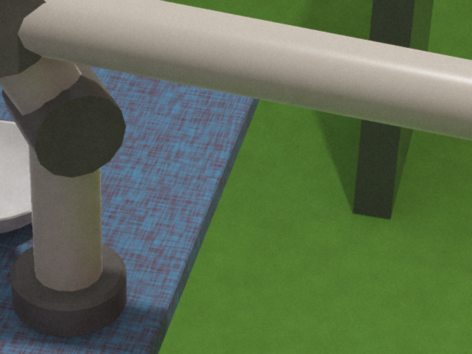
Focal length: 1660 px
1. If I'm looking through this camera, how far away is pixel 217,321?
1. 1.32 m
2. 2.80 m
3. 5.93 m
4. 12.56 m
2
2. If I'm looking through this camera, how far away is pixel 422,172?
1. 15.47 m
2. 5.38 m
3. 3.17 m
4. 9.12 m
3
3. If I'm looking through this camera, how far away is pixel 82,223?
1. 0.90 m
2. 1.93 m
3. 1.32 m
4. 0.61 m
3
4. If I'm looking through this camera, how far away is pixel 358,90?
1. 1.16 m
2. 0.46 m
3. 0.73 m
1
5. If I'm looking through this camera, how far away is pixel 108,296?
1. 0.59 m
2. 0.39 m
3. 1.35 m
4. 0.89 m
3
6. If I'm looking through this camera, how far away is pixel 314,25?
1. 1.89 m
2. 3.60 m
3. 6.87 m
2
